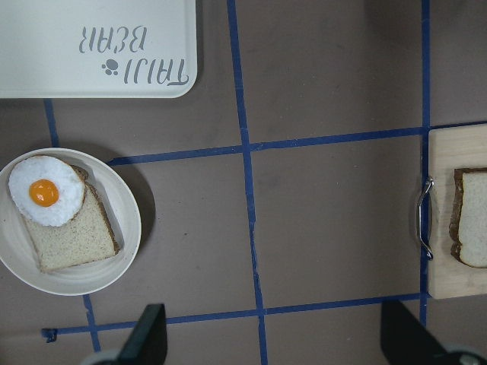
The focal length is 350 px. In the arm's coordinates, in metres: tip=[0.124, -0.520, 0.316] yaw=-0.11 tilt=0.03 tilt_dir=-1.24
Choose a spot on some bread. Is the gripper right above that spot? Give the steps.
Bread: pixel (469, 214)
Going straight down, the gripper lands at: (251, 192)
Error right in the image ≈ 0.281 m
Error up in the image ≈ -0.031 m
Image right, in the arm's axes = (cos(yaw), sin(yaw)) = (cos(-0.11), sin(-0.11)) = (0.994, -0.110)
Image up, in the arm's axes = (-sin(yaw), cos(yaw)) = (0.110, 0.994)
Move = error right · image right + error up · image up = 0.281 · (0.994, -0.110) + (-0.031) · (0.110, 0.994) = (0.276, -0.062) m
New position = tip + move = (0.124, -0.520) + (0.276, -0.062) = (0.400, -0.582) m
Distance to move = √(0.276² + (-0.062)²) = 0.283 m
Lined up (within 0.02 m)? 0.283 ≥ 0.02, so no
